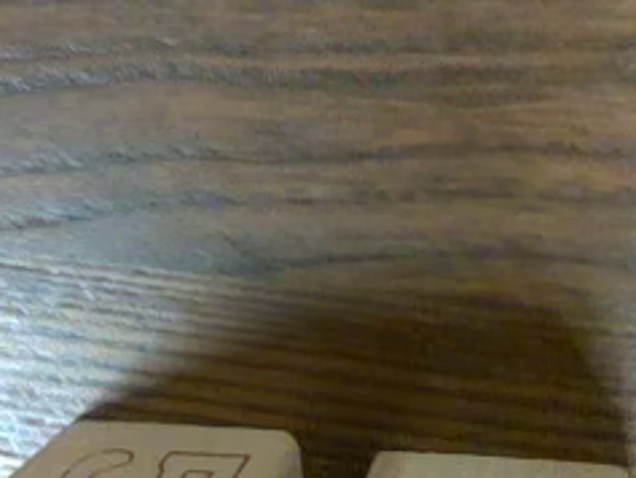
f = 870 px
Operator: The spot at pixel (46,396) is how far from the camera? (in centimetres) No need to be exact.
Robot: Roughly 12 cm
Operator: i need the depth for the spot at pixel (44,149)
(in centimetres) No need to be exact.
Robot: Roughly 11 cm
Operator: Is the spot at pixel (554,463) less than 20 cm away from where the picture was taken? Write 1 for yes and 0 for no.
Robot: 1
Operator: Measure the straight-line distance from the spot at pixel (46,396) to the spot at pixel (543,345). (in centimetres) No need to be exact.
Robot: Roughly 6 cm
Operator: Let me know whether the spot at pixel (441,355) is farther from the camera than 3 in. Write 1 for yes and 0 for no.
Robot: 1
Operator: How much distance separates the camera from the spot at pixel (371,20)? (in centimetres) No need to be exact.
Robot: Roughly 9 cm
